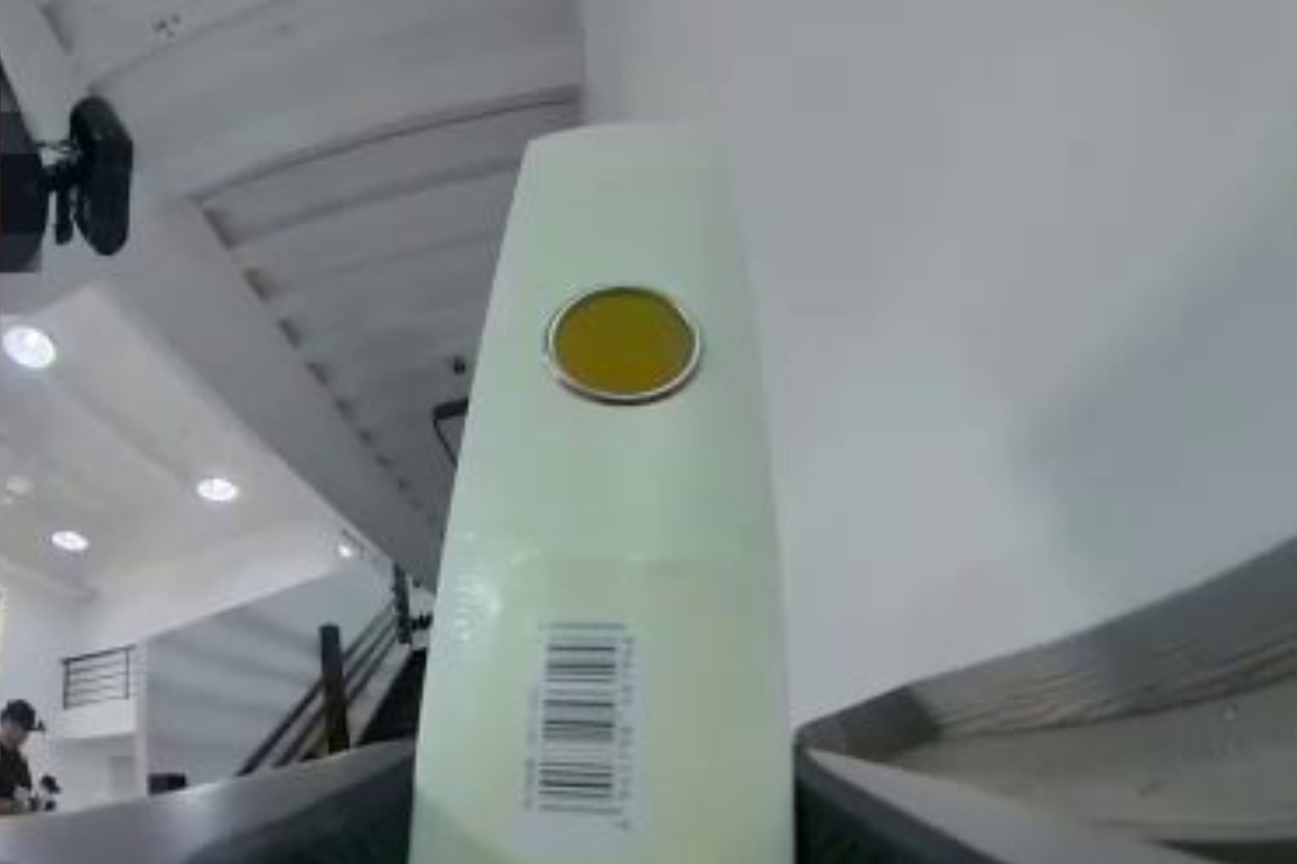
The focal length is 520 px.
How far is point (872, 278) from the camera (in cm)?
38.7
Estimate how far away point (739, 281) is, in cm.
10.7
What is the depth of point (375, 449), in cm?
246.3
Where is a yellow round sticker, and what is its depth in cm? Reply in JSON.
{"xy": [624, 344], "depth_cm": 10.1}
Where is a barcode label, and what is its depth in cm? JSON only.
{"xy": [585, 722], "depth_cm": 7.7}
